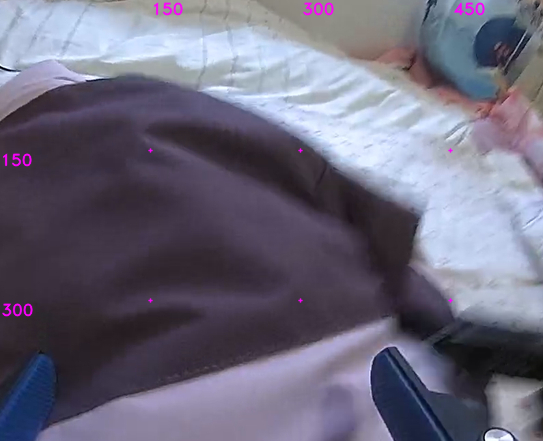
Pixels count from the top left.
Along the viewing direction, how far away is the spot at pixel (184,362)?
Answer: 4.4 inches
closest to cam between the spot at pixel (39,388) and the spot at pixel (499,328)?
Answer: the spot at pixel (39,388)
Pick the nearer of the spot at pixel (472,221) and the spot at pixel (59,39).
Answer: the spot at pixel (59,39)
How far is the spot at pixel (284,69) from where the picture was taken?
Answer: 29.6 inches
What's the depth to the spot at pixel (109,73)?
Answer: 22.2 inches
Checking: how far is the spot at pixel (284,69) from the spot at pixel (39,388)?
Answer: 29.2 inches
